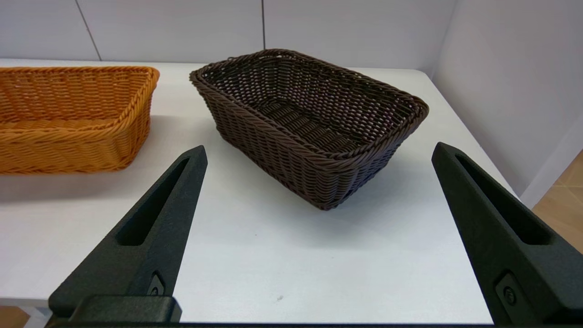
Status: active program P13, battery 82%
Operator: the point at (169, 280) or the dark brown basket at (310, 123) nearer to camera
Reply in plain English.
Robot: It's the point at (169, 280).
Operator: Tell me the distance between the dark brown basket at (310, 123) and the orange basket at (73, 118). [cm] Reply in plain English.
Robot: My estimate is 39.9 cm.
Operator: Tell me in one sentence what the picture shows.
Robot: The picture shows a gripper's two dark fingers in front of a white table holding a dark brown woven basket and an orange-tan one.
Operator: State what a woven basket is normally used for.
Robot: Holding or storing items
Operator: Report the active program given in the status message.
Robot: The active program is P13.
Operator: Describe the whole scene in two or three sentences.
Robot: Two empty woven baskets, one dark brown and one orange-tan, sit on a white tabletop. Pale panels stand behind and to the right of the table. Two dark gripper fingers reach in from the lower part of the view.
